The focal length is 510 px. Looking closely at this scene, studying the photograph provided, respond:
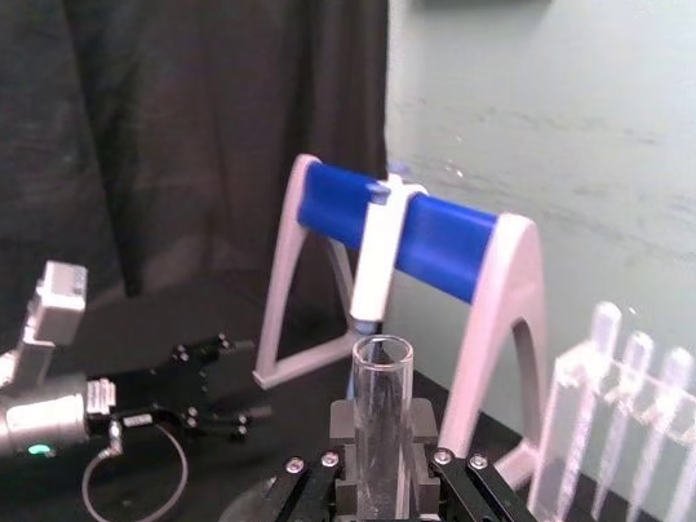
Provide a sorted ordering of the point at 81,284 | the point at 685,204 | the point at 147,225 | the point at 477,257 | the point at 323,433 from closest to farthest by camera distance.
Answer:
the point at 81,284 → the point at 477,257 → the point at 323,433 → the point at 685,204 → the point at 147,225

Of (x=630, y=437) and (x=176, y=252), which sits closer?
(x=630, y=437)

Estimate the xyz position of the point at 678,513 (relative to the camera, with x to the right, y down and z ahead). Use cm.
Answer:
(21.3, 16.3, 33.0)

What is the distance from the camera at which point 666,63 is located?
59.9cm

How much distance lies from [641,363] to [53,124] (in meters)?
0.728

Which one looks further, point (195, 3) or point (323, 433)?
point (195, 3)

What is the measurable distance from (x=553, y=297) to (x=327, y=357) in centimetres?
38.2

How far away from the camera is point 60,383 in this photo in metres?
0.406

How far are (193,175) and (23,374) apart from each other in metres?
0.525

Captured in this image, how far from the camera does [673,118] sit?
23.99 inches

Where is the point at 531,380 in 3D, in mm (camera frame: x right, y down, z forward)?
(161, 105, 448)

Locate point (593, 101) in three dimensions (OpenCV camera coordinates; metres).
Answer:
(0.327, -0.213, 0.674)

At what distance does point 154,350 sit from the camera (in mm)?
698

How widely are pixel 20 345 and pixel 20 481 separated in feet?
0.738

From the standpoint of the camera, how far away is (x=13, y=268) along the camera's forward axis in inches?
28.22

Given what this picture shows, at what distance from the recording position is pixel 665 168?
63.3 centimetres

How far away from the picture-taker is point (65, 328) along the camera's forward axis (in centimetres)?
33.0

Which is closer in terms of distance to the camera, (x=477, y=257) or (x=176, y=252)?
(x=477, y=257)

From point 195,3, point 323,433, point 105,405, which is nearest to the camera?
point 105,405

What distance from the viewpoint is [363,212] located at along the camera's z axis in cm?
48.3

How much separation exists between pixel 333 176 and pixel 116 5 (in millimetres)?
431

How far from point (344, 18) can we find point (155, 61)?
1.008 ft

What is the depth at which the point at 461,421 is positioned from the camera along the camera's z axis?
1.285 ft
